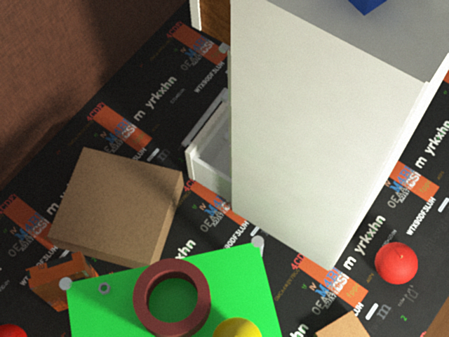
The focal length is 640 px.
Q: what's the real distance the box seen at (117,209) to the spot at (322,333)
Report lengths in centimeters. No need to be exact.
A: 44 cm.
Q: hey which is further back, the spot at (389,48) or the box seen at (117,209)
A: The box seen at (117,209).
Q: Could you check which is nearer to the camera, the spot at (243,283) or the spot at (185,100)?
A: The spot at (243,283).
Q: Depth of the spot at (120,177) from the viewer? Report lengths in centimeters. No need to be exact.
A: 123 cm.
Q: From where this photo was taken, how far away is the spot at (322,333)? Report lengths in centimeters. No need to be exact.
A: 114 cm.
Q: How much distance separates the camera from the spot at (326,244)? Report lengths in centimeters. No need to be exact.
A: 111 cm.
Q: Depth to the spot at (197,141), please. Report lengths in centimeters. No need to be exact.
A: 118 cm.
